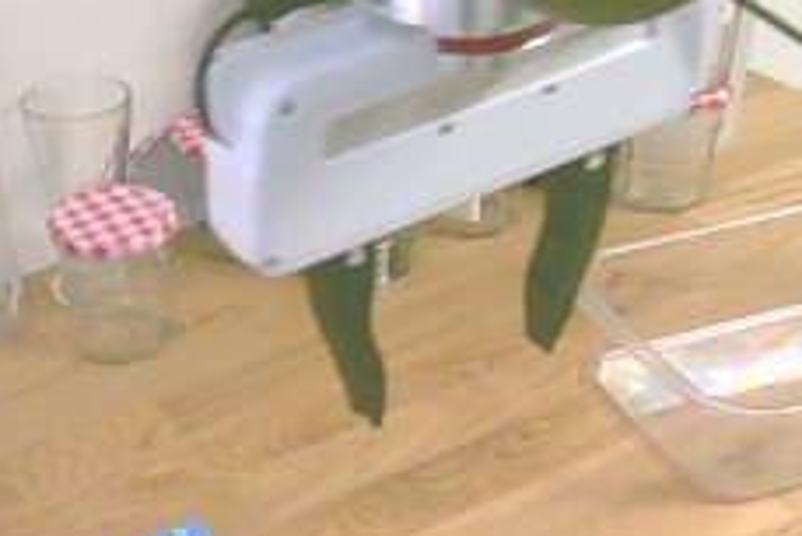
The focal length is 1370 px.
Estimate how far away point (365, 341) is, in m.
0.525
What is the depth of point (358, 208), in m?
0.476
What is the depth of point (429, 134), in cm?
47.2
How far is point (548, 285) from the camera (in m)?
0.563
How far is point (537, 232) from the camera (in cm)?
55.6
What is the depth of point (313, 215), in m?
0.468
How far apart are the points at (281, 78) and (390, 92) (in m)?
0.045
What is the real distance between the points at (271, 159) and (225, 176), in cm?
2.0
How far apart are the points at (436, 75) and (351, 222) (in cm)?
5.7
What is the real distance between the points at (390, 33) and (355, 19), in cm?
1.3
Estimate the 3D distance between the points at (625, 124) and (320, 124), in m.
0.134
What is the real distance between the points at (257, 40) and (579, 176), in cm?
15.8
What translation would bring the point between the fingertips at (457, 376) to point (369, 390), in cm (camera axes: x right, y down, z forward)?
-4.1, 0.7, -3.6
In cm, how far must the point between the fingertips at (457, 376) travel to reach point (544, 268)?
5.7
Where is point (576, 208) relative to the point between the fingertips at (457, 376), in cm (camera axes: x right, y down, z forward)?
3.9, -6.5, -4.1
